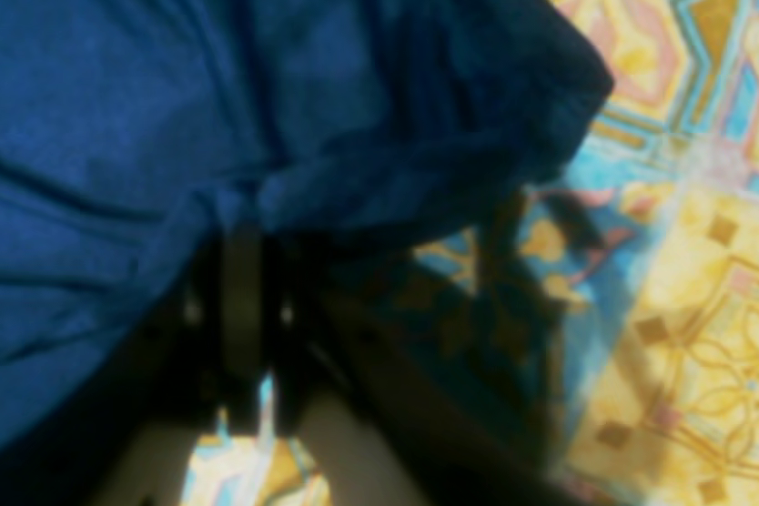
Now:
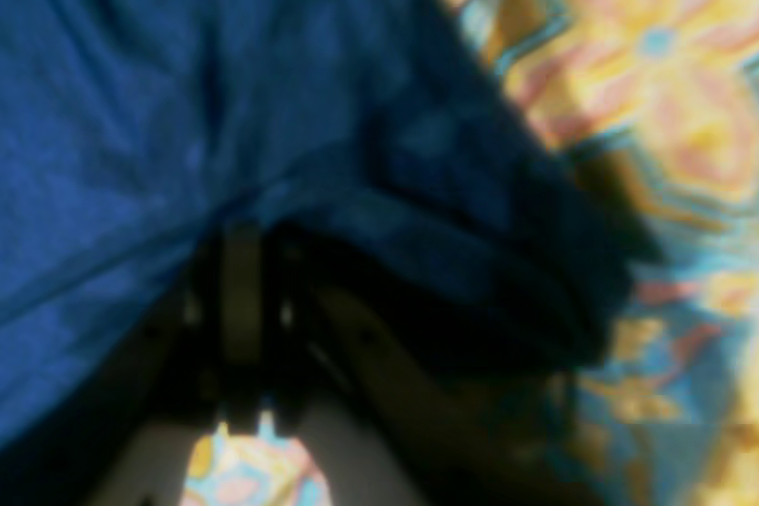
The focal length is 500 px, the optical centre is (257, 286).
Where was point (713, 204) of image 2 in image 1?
[632, 121]
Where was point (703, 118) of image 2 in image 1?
[632, 43]
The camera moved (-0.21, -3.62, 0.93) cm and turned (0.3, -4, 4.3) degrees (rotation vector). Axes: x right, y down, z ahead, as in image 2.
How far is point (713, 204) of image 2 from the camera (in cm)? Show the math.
In image 1: (632, 121)
Lens distortion: small
Without the rotation = (632, 121) rotated by (-0.3, 4, -4.3) degrees = (674, 84)
Shift in y = 84 - 204 = -120 px
Pixels from centre = 84 - 286 = -202 px
Depth = (focal length · move down - pixels from centre · move ahead) / shift = (500 · (-3.62) - (-202) · 0.93) / (-120) = (-1810 - (-187.86)) / (-120) = -1622.14 / (-120) = 13.5 cm
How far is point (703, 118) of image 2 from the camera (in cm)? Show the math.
In image 1: (632, 43)
Lens distortion: small
Without the rotation = (632, 43) rotated by (-0.3, 4, -4.3) degrees = (668, 2)
Shift in y = 2 - 118 = -116 px
Pixels from centre = 2 - 286 = -284 px
Depth = (focal length · move down - pixels from centre · move ahead) / shift = (500 · (-3.62) - (-284) · 0.93) / (-116) = (-1810 - (-264.12)) / (-116) = -1545.88 / (-116) = 13.3 cm
